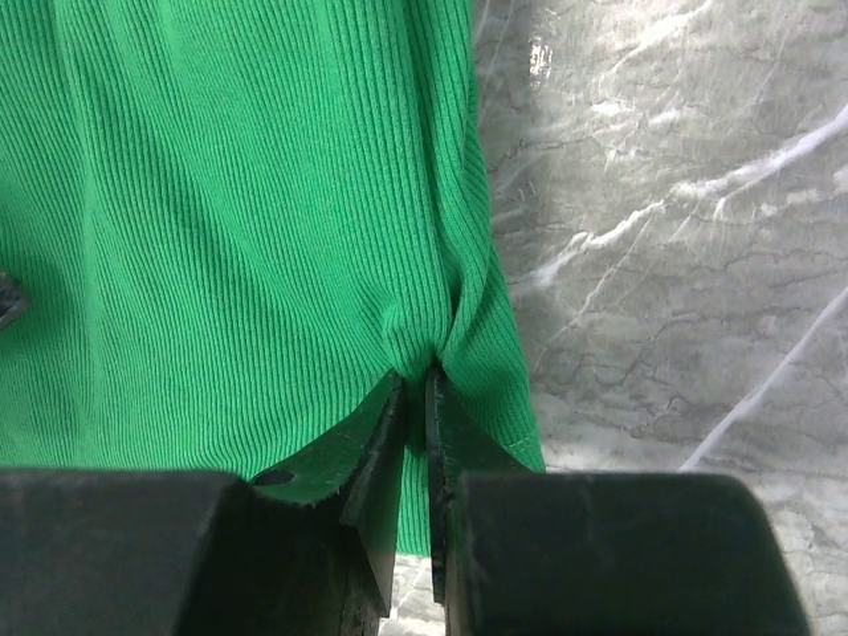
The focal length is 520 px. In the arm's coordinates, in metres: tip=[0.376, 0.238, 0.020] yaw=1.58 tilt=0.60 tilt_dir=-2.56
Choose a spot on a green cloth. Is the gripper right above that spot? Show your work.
Green cloth: pixel (245, 232)
Going straight down, the gripper lands at: (415, 379)
Gap right in the image: about -0.043 m
Gap up in the image: about 0.041 m
Image right, in the arm's axes = (cos(yaw), sin(yaw)) = (cos(1.58), sin(1.58)) = (-0.009, 1.000)
Image up, in the arm's axes = (-sin(yaw), cos(yaw)) = (-1.000, -0.009)
Move = gap right * image right + gap up * image up = -0.043 * (-0.009, 1.000) + 0.041 * (-1.000, -0.009) = (-0.041, -0.043) m
Goal = tip + move = (0.376, 0.238) + (-0.041, -0.043) = (0.335, 0.195) m
Distance to move = sqrt((-0.041)^2 + (-0.043)^2) = 0.059 m
Lined up (within 0.02 m)? 0.059 >= 0.02, so no
